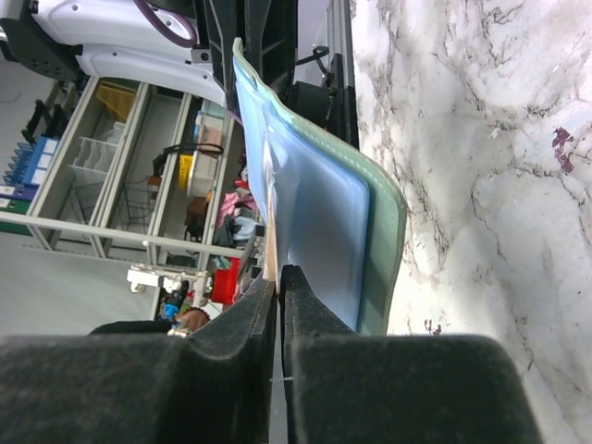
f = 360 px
[INFO] point (519, 413) camera depth (centimeters): 3.0
[INFO] measured depth of point (482, 63) (centimeters): 24.1
[INFO] d(point (482, 63), point (538, 223)) (centimeters): 12.4
